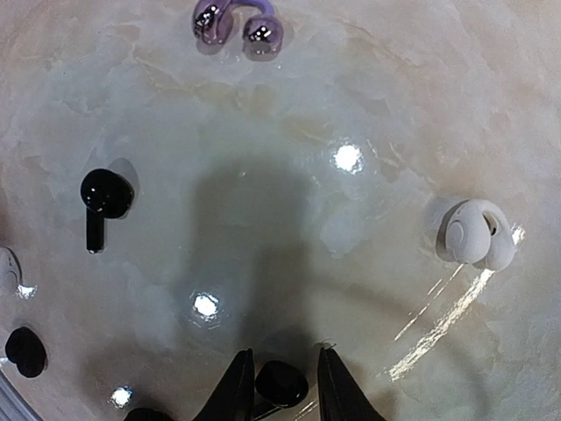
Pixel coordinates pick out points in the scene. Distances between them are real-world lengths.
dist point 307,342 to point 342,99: 81mm
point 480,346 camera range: 91mm
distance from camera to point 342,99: 90mm
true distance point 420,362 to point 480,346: 27mm
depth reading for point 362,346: 94mm
